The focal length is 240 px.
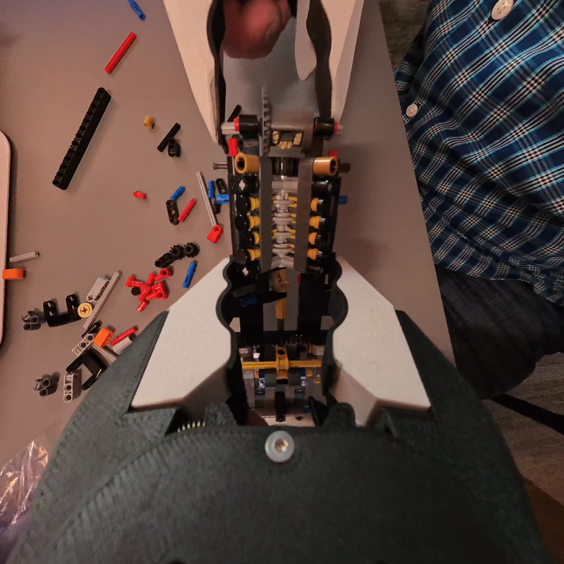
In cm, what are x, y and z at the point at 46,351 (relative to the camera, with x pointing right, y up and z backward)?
(-20.8, -6.1, -20.9)

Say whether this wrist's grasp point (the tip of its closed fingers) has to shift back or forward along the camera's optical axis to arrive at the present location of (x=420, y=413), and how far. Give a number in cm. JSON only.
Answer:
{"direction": "back", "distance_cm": 9.3}

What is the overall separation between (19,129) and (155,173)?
0.140 meters

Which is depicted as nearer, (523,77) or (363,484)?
(363,484)

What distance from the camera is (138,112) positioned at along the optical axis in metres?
0.228

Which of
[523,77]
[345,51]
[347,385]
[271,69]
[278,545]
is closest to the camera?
[278,545]

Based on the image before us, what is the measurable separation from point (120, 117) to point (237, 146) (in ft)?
0.653

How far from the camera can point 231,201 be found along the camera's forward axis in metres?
0.116

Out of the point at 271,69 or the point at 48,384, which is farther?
the point at 271,69

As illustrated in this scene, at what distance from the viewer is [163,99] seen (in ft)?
0.753

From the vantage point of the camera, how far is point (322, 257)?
12.1 centimetres

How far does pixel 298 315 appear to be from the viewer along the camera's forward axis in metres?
0.151

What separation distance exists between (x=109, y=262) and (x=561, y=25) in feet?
1.169

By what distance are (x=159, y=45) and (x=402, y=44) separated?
4.364ft

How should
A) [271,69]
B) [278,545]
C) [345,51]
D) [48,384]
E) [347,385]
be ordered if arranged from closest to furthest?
[278,545] < [347,385] < [345,51] < [48,384] < [271,69]

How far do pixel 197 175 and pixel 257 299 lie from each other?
0.503 feet

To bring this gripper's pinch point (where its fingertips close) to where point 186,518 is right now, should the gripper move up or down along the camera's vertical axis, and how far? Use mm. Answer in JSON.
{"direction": "down", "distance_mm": 56}

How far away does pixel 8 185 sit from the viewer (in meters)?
0.220

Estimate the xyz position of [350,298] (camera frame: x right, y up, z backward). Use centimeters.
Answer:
(2.8, -0.7, -9.7)

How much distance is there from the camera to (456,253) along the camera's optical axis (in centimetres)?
27.1

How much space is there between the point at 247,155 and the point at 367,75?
0.217m

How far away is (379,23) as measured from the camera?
0.234 metres

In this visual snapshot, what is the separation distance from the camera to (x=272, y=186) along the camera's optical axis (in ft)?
0.373

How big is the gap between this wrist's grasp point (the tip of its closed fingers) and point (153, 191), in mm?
155

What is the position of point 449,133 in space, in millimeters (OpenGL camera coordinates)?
(142, 126, -201)

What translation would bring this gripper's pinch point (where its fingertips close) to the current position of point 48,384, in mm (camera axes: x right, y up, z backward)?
(-200, -103, -51)

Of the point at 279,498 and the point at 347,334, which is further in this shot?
the point at 347,334
